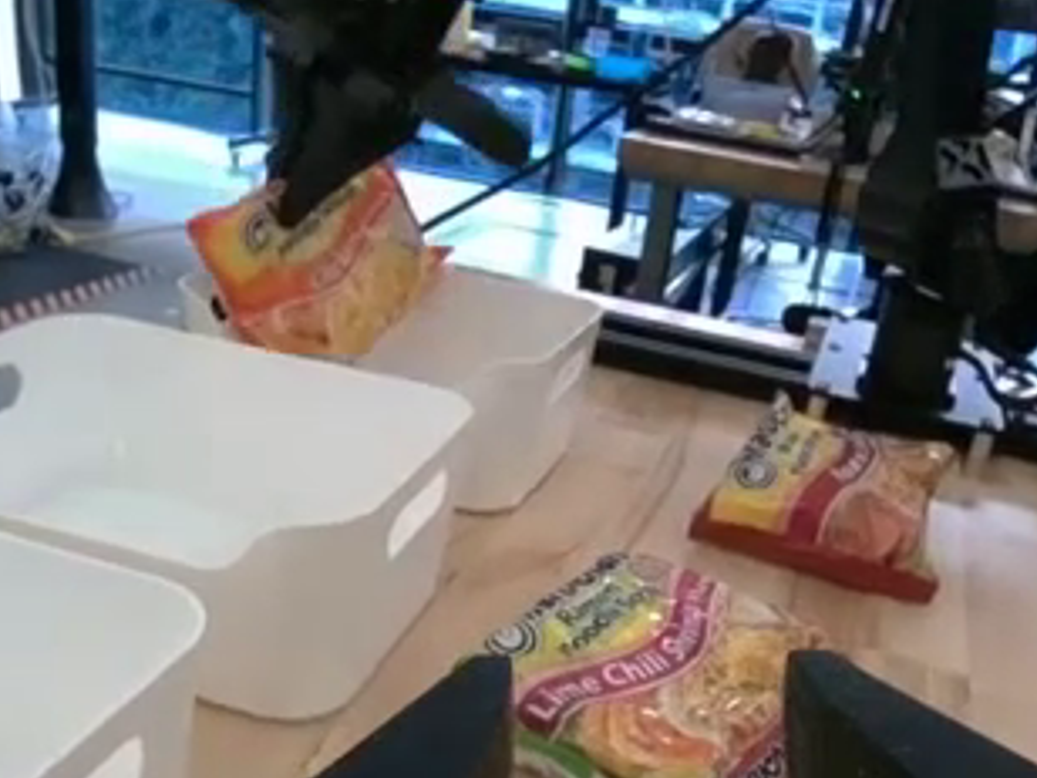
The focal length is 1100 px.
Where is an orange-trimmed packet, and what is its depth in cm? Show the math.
Location: (816, 506)
Edge pixels: (729, 466), (925, 525)
Span in pixels = sqrt((925 - 729)^2 + (525 - 466)^2) = 205 px
Actual span ≈ 9.7 cm
Distance from the camera = focal length * actual span / span in pixels = 1100 * 9.7 / 205 = 52.0 cm
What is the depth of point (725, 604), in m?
0.42
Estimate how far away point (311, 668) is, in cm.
36.4
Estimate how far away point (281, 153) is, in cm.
50.8
